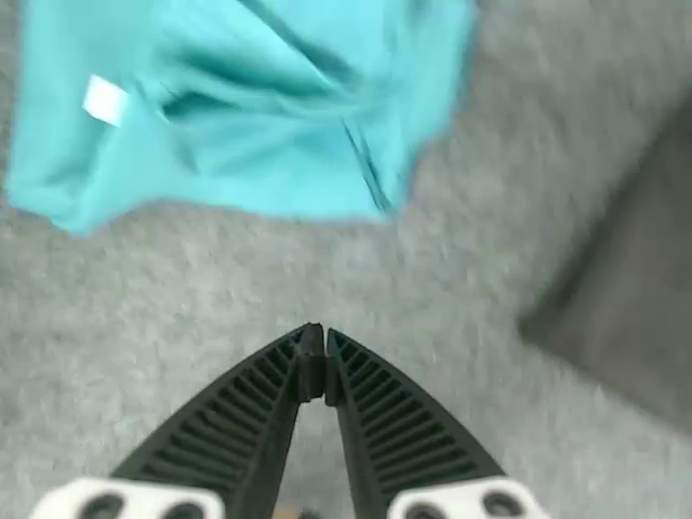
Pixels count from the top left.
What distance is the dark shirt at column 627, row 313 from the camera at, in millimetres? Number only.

229

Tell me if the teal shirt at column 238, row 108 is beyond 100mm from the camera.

yes

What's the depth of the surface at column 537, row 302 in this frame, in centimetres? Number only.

24.9

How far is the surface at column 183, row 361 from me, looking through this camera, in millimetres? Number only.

251

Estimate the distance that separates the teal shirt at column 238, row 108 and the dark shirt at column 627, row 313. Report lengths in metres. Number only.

0.196

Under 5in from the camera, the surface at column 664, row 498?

no

